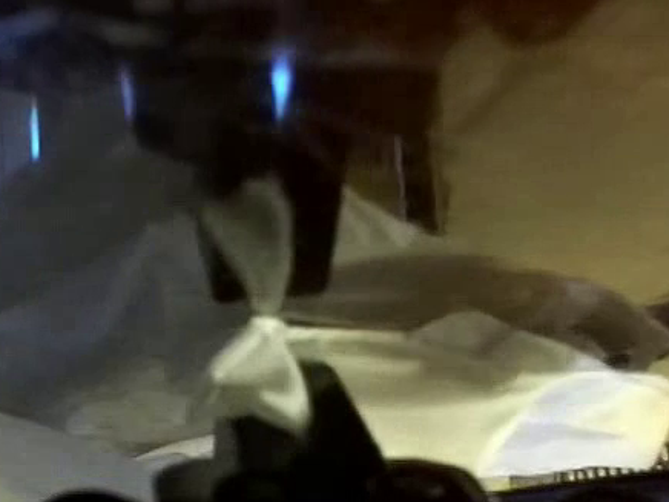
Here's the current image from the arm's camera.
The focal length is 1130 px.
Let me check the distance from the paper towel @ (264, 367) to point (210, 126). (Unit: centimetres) 6
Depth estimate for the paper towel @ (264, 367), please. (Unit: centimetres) 16
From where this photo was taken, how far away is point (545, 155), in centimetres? 12
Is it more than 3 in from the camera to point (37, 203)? yes
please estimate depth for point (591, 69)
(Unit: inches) 4
